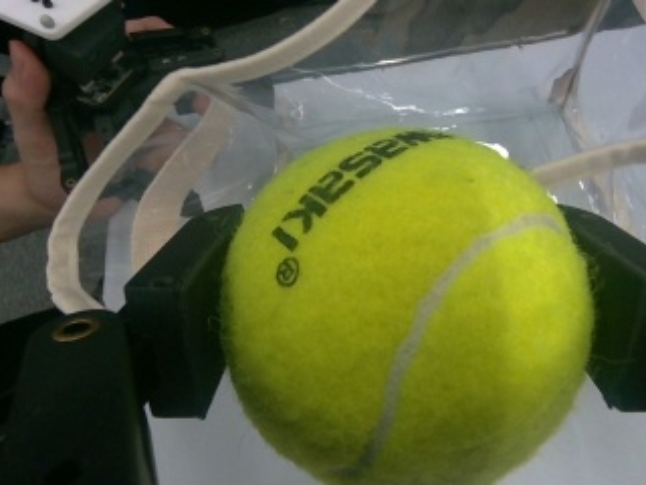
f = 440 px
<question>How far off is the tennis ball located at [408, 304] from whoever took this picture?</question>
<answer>about 61 millimetres</answer>
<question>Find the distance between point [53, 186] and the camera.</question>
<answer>about 318 millimetres</answer>
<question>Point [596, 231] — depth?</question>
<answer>about 84 millimetres</answer>
